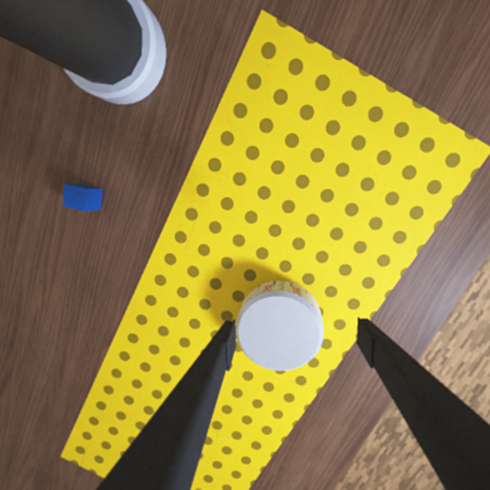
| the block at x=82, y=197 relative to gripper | left: 19.5 cm, then up: 7.9 cm, then forward: 10.7 cm |
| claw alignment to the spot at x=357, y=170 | right: 6.4 cm, then up: 10.3 cm |
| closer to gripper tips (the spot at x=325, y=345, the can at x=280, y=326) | the can at x=280, y=326 |
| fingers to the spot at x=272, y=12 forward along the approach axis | 10.9 cm |
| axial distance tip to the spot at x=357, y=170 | 10.9 cm |
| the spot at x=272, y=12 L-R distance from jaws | left: 1.5 cm |
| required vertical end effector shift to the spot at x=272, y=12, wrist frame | up: 23.3 cm |
